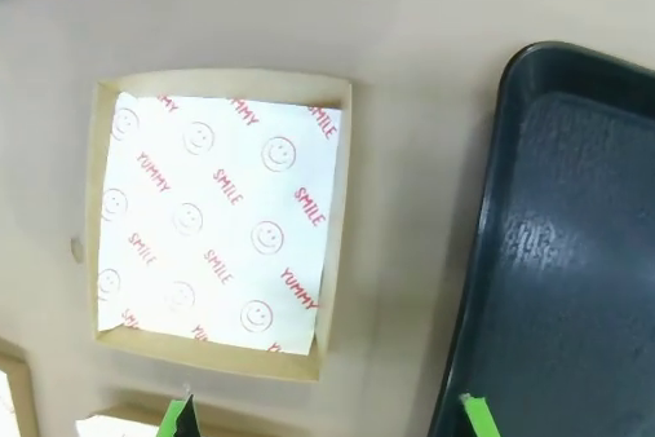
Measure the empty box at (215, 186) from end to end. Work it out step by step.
Actual size ≈ 15.7 cm
Opposite edges: (200, 367), (226, 70)
Size in the image = √((226 − 200)² + (367 − 70)²) = 298 px
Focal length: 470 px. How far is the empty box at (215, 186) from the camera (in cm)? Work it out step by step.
Depth = focal length × actual size ÷ size in the image = 470 × 15.7 ÷ 298 = 24.8 cm
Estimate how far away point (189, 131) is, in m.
0.235
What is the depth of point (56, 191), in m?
0.256
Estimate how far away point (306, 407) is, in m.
0.266
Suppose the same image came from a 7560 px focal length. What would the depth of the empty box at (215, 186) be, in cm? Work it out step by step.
Depth = focal length × actual size ÷ size in the image = 7560 × 15.7 ÷ 298 = 398.3 cm
